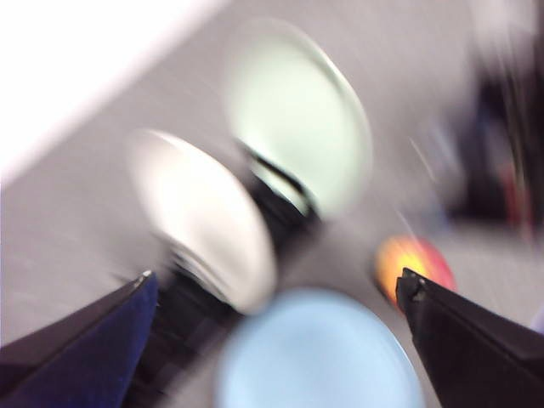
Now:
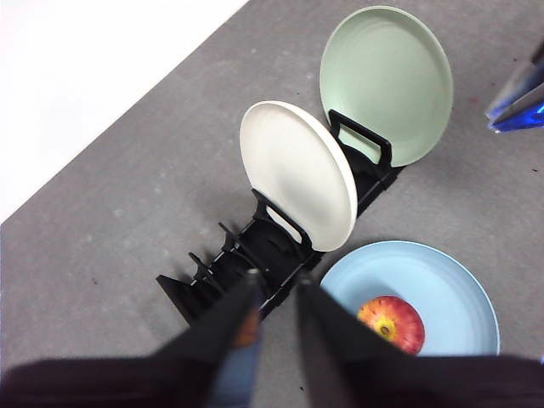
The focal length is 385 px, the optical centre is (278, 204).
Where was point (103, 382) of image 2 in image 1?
on the gripper
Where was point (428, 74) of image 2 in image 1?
[340, 111]
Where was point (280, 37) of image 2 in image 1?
[208, 70]
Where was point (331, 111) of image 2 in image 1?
[248, 149]
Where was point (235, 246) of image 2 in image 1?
hidden
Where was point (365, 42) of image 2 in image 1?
[277, 78]
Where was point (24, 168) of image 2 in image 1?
out of view
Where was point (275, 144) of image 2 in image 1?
[183, 185]
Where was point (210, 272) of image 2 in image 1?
hidden
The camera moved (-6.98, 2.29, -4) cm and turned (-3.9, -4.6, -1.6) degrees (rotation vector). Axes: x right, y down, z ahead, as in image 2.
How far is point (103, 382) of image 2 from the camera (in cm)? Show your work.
Same point in image 1: it moves with the camera, so can't triangulate
Estimated depth ≈ 5.3 cm
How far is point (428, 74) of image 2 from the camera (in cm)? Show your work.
Same point in image 1: (340, 111)
Lens distortion: small
Corrected for the turn = (340, 111) rotated by (3.9, 4.6, 1.6) degrees = (377, 83)
Parallax in x = 377 − 428 = -51 px
Pixels from centre = 377 − 278 = 99 px
Depth = (focal length × move right − pixels from centre × move ahead) / parallax = (385 × (-6.98) − 99 × (-4)) / (-51) = (-2687.3 − (-396)) / (-51) = -2291.3 / (-51) = 44.9 cm
